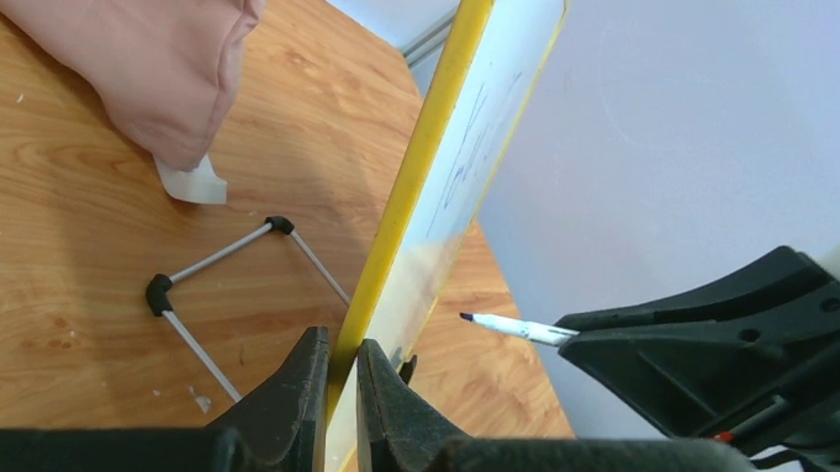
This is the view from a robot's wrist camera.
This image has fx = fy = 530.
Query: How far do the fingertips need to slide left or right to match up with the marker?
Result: Right 10.0 centimeters.
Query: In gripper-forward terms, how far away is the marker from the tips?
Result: 7.1 centimeters.
